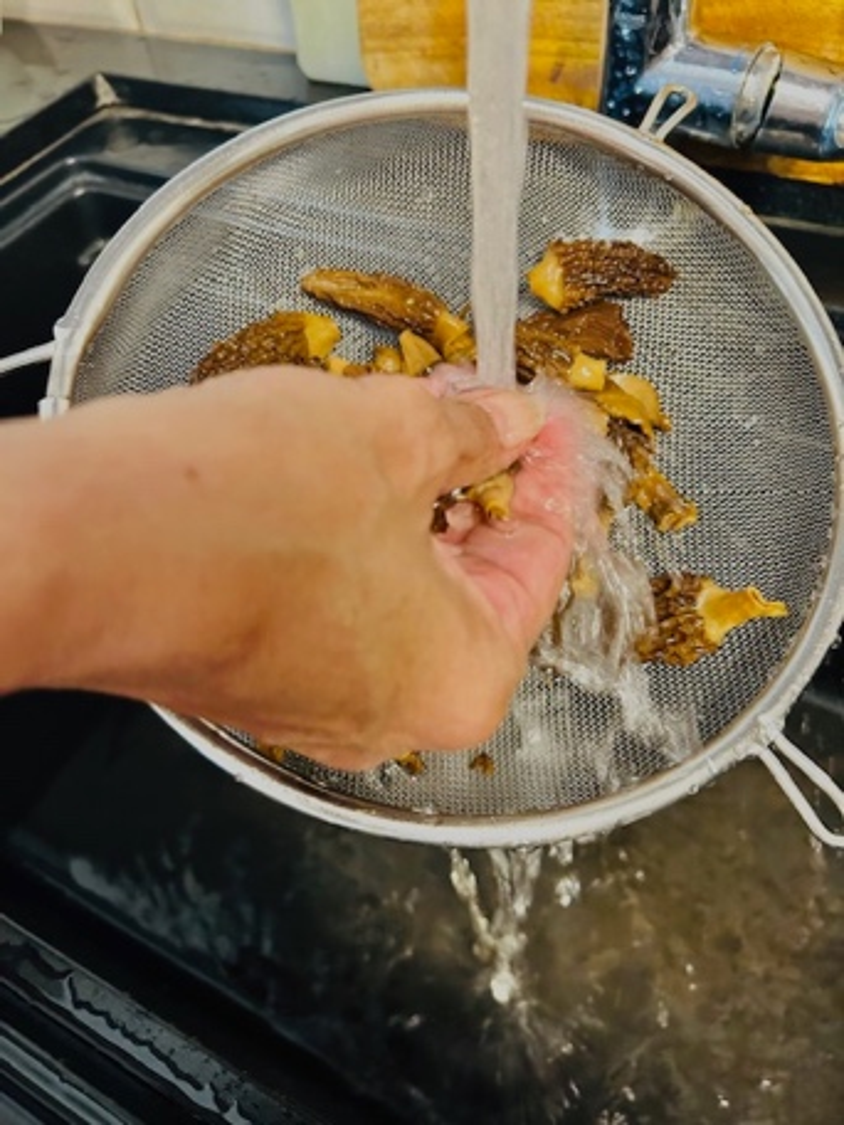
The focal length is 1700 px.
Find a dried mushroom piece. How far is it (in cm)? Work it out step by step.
Pixel: (393, 307)
Edge pixels: (307, 275), (472, 339)
Apparent size = √((472 − 307)² + (339 − 275)²) = 177 px
Real size ≈ 4.9 cm
Distance from the camera = focal length × real size ÷ apparent size = 1700 × 4.9 ÷ 177 = 47.1 cm
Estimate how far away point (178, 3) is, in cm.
54.9
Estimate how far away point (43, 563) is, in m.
0.282
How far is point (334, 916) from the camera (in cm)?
50.7
